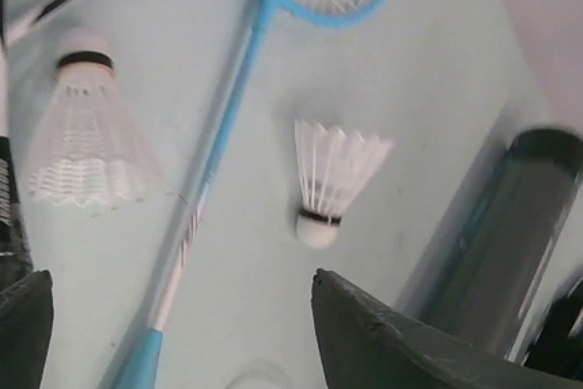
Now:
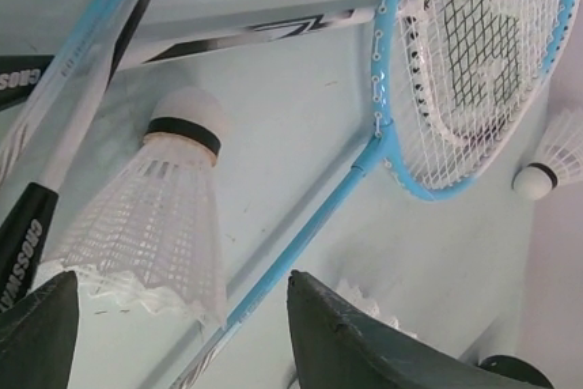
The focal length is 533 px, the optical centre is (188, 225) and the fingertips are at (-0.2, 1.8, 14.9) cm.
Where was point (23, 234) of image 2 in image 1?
out of view
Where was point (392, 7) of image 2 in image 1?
out of view
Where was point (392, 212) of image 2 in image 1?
[323, 50]
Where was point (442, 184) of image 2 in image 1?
[357, 7]
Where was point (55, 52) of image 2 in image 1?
out of view
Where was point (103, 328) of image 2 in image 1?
[104, 226]
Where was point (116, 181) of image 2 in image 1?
[49, 114]
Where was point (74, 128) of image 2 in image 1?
out of view
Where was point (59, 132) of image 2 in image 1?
out of view
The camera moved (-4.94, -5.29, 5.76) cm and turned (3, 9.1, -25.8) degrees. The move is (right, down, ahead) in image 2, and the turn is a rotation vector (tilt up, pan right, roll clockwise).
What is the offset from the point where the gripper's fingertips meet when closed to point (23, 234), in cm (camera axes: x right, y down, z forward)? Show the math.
Match in image 1: out of view, so can't triangulate
Depth ~ 14.5 cm
Right of the camera = (x - centre x) * depth / focal length = (23 - 188) * 14.5 / 533 = -4.5 cm
Down from the camera = (y - centre y) * depth / focal length = (234 - 225) * 14.5 / 533 = 0.2 cm
From the fingertips = (right, down, depth) - fingertips = (-4.5, 0.2, 14.5) - (-0.2, 1.8, 14.9) = (-4.3, -1.6, -0.4) cm
Between the fingers? maybe
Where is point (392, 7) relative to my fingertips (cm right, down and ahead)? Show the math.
Match in image 1: out of view, so can't triangulate
Depth ~ 24.1 cm
Right of the camera ~ 9.3 cm
Down from the camera ~ -10.0 cm
From the fingertips = (right, down, depth) - fingertips = (9.3, -10.0, 24.1) - (-0.2, 1.8, 14.9) = (9.5, -11.8, 9.2) cm
Between the fingers? no
